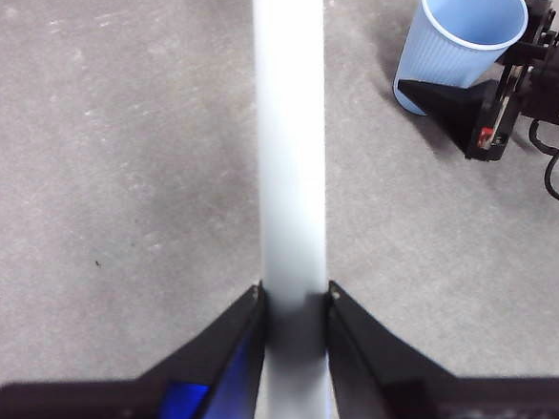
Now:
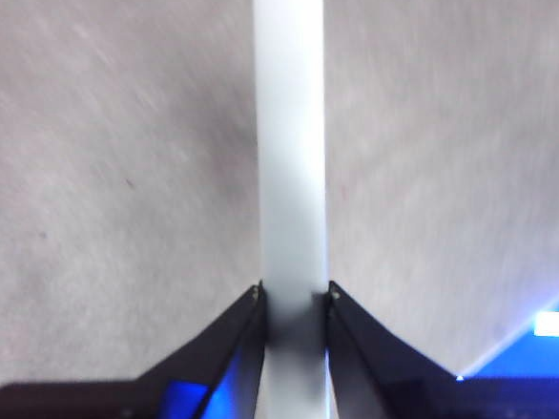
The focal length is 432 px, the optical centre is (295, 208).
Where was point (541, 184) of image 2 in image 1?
[470, 334]
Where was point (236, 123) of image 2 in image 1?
[212, 226]
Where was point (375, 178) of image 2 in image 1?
hidden
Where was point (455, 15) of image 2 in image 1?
[415, 174]
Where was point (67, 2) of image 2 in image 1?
[81, 87]
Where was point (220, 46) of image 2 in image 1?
[213, 156]
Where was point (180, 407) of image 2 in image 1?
on the gripper
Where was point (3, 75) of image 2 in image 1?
[0, 137]
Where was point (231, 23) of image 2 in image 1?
[226, 139]
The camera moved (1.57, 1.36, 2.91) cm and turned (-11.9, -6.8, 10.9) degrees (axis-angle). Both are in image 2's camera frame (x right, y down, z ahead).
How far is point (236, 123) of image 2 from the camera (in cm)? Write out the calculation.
Match in image 1: (212, 226)
Lens distortion: small
Corrected for the turn = (212, 226) rotated by (11.9, 6.8, -10.9) degrees = (260, 147)
Shift in x = 260 - 236 = 24 px
Pixels from centre = 260 - 295 = -35 px
Depth = (focal length * move right - pixels from centre * move ahead) / shift = (432 * 1.57 - (-35) * 2.91) / 24 = (678.24 - (-101.85)) / 24 = 780.09 / 24 = 32.5 cm
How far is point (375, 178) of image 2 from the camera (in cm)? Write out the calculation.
Match in image 1: hidden, so can't triangulate
Depth by eye: about 31.0 cm
